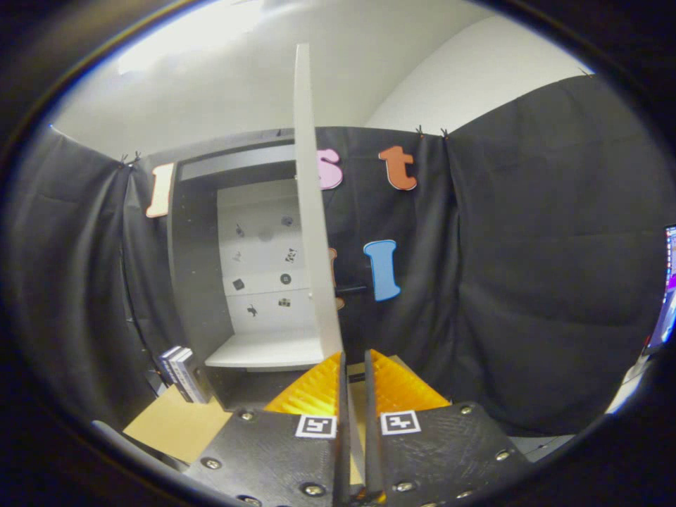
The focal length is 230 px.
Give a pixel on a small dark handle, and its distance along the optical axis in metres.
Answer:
(352, 289), 0.958 metres

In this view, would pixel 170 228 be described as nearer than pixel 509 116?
Yes

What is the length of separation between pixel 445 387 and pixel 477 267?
0.822 meters

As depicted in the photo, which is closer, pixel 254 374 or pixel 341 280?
pixel 254 374

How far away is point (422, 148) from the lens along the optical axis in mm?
1030

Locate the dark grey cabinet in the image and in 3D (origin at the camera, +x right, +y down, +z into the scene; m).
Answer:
(197, 282), at (-0.404, 0.088, 0.571)

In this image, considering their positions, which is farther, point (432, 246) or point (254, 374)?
point (432, 246)

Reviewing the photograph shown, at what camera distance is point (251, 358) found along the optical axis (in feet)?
1.721

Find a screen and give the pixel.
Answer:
(671, 289)

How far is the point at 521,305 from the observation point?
669 millimetres

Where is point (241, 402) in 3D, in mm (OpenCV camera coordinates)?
(-309, 512, 515)

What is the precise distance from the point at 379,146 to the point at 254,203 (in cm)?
67.1

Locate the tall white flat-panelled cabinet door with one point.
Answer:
[313, 232]

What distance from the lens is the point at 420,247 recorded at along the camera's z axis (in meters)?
1.006

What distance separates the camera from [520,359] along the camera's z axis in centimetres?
62.0

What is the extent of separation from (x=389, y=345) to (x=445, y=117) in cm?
152.8

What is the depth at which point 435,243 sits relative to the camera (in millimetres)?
989

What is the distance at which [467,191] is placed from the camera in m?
0.948

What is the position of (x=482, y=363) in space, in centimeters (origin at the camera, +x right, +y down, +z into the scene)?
(70.7, 62.5, 85.6)

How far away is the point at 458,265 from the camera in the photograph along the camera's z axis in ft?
3.330

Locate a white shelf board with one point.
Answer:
(264, 351)

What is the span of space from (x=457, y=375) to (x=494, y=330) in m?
0.439
